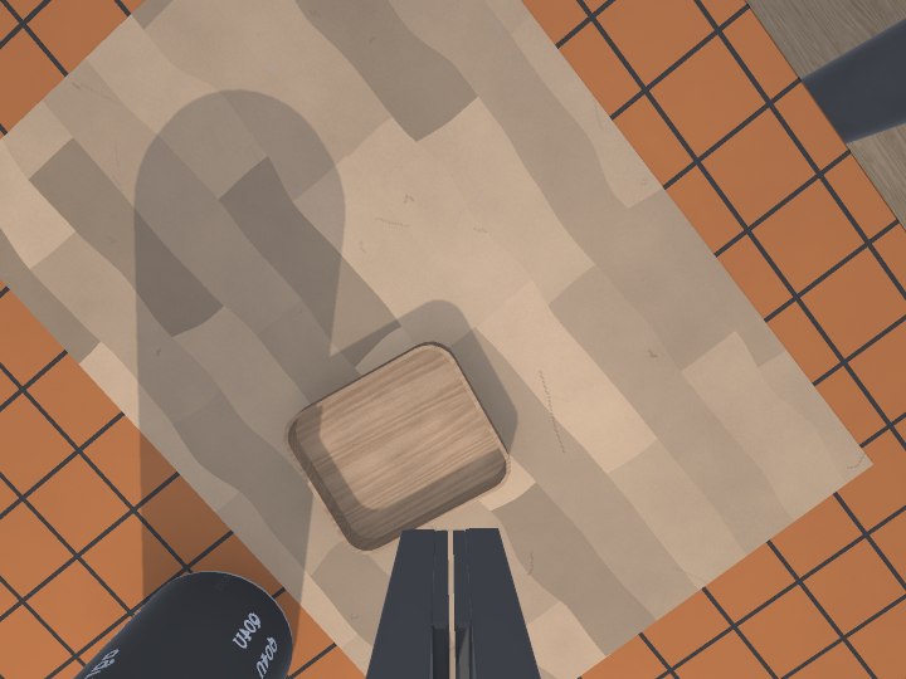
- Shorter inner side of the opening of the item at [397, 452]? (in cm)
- 6.1 cm.
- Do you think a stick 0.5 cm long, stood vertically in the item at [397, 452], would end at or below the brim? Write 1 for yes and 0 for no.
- 1
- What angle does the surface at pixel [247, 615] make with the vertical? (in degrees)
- 0°.
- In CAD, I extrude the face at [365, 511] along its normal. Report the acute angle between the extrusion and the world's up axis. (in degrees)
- 0°.
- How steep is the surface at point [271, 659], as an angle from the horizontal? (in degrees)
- 90°.
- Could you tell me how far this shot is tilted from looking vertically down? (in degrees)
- 7°.
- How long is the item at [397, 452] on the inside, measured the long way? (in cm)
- 7.1 cm.
